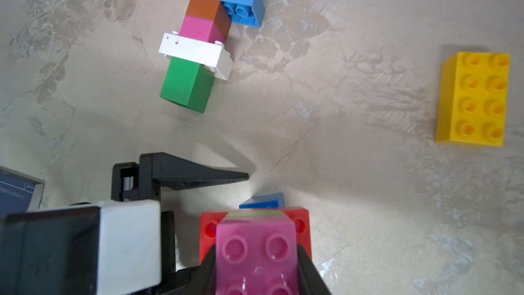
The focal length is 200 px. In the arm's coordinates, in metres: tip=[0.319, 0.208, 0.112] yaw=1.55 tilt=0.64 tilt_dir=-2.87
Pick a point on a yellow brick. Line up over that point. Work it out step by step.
Yellow brick: at (473, 98)
Where the gripper would land: (259, 259)
Gap right in the image ≈ 0.144 m
Gap up in the image ≈ 0.089 m
Image right, in the arm's axes = (cos(yaw), sin(yaw)) = (cos(1.55), sin(1.55)) = (0.021, 1.000)
Image up, in the arm's axes = (-sin(yaw), cos(yaw)) = (-1.000, 0.021)
Move = gap right × image right + gap up × image up = 0.144 × (0.021, 1.000) + 0.089 × (-1.000, 0.021) = (-0.086, 0.146) m
Goal = tip + move = (0.319, 0.208) + (-0.086, 0.146) = (0.233, 0.354) m
Distance to move = √((-0.086)² + 0.146²) = 0.169 m
Lined up before moving (within 0.02 m)? 0.169 ≥ 0.02, so no
